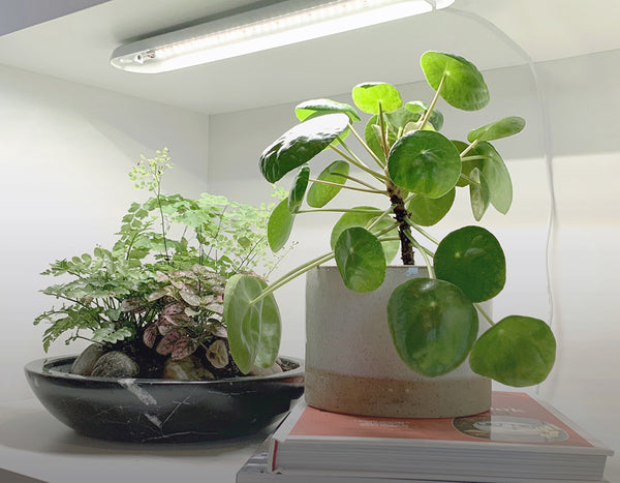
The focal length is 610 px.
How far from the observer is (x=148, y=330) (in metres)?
0.91

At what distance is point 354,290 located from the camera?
57 cm

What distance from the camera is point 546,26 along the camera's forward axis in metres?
1.04

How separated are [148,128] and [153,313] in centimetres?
79

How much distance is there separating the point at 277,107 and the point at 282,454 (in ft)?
3.99

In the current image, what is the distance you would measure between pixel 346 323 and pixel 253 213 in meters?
0.45

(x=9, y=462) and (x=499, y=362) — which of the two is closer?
(x=499, y=362)

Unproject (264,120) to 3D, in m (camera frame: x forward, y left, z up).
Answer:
(1.67, 0.13, 0.33)

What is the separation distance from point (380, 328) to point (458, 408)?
12cm

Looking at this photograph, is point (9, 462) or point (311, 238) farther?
point (311, 238)

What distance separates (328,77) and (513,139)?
0.43 metres

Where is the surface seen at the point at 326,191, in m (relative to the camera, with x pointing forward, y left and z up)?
(0.78, -0.02, 0.06)

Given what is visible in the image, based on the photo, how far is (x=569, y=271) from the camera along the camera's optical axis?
3.86 feet

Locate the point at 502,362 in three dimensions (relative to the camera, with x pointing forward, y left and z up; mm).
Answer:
(527, -167, -105)

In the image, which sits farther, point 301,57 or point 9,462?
point 301,57

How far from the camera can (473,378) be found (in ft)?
2.14

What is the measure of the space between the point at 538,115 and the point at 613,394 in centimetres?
56

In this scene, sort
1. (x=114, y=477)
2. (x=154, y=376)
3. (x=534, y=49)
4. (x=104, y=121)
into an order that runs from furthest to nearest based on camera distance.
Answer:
(x=104, y=121) > (x=534, y=49) > (x=154, y=376) > (x=114, y=477)

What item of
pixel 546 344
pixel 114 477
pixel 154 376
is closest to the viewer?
pixel 546 344

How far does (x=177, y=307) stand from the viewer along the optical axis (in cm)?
91

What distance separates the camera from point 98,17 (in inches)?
41.9

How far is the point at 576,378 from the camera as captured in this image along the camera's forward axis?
3.76 ft

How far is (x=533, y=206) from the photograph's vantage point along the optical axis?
4.11 feet
